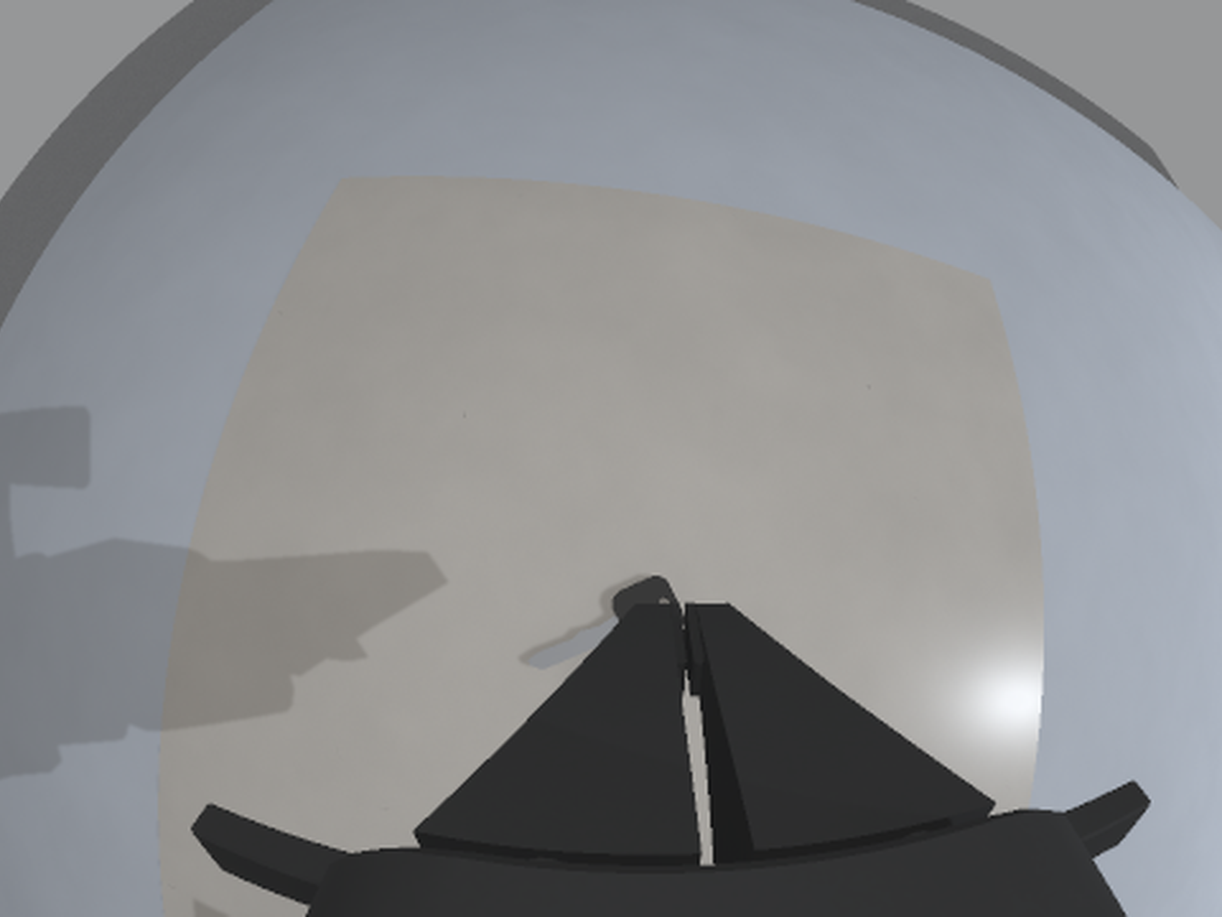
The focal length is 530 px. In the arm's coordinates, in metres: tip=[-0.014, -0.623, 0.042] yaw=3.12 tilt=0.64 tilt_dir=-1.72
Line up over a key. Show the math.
Key: at (619, 602)
Spot straight below the gripper: (649, 626)
Offset right in the picture ≈ -0.009 m
Offset up in the picture ≈ 0.008 m
Picture right, in the arm's axes = (cos(yaw), sin(yaw)) = (cos(3.12), sin(3.12)) = (-1.000, 0.022)
Picture up, in the arm's axes = (-sin(yaw), cos(yaw)) = (-0.022, -1.000)
Move = offset right × picture right + offset up × picture up = -0.009 × (-1.000, 0.022) + 0.008 × (-0.022, -1.000) = (0.009, -0.008) m
New position = tip + move = (-0.014, -0.623) + (0.009, -0.008) = (-0.005, -0.631) m
Distance to move = √(0.009² + (-0.008)²) = 0.012 m
Already lined up (within 0.02 m)? 0.012 < 0.02, so yes
